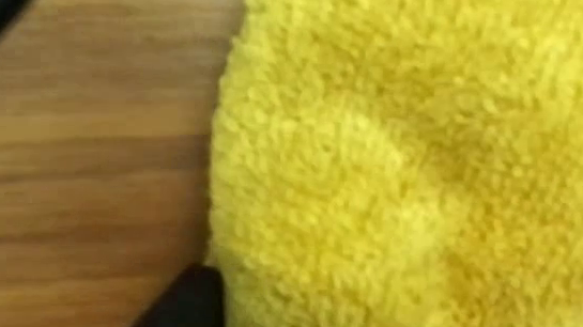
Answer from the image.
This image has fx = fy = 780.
**Looking at this photo, what's the depth of the point at [86, 58]?**
roughly 146 millimetres

**Could you estimate how far the towel at pixel [453, 61] is from the camera?**
roughly 143 millimetres

**How far does the point at [123, 229] lie from the point of view of this shot?**
roughly 151 millimetres

**Checking: how far is the point at [214, 130] from my camera right now?**
roughly 146 millimetres

**In three-dimensional space, how far apart are the point at [123, 229] and the towel at pixel [453, 61]?**
roughly 70 millimetres

